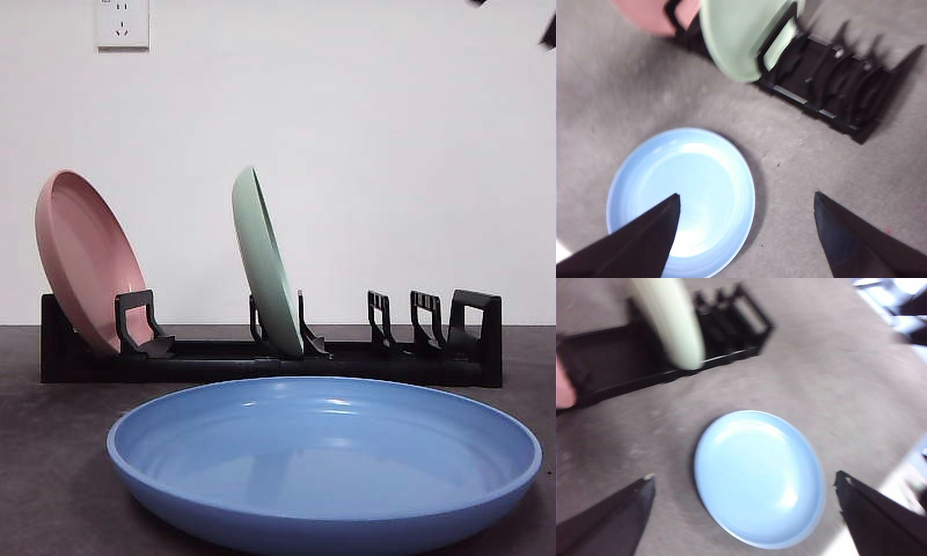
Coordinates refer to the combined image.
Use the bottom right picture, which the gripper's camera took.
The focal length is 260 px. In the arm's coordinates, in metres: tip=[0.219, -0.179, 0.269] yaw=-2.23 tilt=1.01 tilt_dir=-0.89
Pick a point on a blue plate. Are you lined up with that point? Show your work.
Blue plate: pixel (759, 478)
Going straight down, the gripper lands at: (679, 555)
Gap right in the picture ~ 0.104 m
Gap up in the picture ~ 0.106 m
Picture right, in the arm's axes = (cos(yaw), sin(yaw)) = (cos(-2.23), sin(-2.23)) = (-0.612, -0.790)
Picture up, in the arm's axes = (-sin(yaw), cos(yaw)) = (0.790, -0.612)
Move = gap right * picture right + gap up * picture up = 0.104 * (-0.612, -0.790) + 0.106 * (0.790, -0.612) = (0.020, -0.147) m
Target = tip + move = (0.219, -0.179) + (0.020, -0.147) = (0.239, -0.326) m
Distance to move = sqrt(0.020**2 + (-0.147)**2) = 0.148 m
Lined up (within 0.02 m)? 0.148 >= 0.02, so no
